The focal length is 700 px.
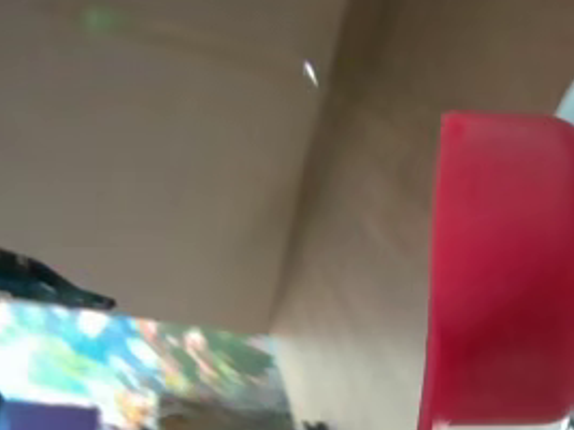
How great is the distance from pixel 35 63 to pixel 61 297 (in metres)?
0.65

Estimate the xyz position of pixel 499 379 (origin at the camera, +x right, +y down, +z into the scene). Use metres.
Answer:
(0.031, 0.024, 0.097)

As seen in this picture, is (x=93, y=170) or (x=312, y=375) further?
(x=93, y=170)

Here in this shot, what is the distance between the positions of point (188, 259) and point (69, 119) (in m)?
0.24

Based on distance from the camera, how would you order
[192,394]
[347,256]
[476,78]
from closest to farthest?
1. [476,78]
2. [347,256]
3. [192,394]

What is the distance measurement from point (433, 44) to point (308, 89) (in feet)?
1.25

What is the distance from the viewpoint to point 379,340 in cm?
61.6

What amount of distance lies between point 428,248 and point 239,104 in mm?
503

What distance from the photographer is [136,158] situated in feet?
3.26

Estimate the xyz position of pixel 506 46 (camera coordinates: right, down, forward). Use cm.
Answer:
(15.5, -12.0, 47.8)

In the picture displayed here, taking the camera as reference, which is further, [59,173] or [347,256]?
[59,173]

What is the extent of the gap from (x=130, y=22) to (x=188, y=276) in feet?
1.16

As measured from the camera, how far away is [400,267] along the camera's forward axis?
1.952 feet

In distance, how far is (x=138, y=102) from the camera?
969mm

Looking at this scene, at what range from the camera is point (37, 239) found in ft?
3.32

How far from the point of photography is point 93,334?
2611 millimetres

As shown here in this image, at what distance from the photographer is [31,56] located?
939 mm

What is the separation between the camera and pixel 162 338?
2.68 m

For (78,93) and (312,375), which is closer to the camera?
(312,375)

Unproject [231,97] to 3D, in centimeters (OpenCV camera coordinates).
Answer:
(-6.9, -15.7, 98.1)

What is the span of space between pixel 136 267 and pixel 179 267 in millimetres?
57

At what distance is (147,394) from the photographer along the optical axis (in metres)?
2.59

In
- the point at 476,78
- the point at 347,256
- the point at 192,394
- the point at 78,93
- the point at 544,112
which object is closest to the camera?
the point at 544,112
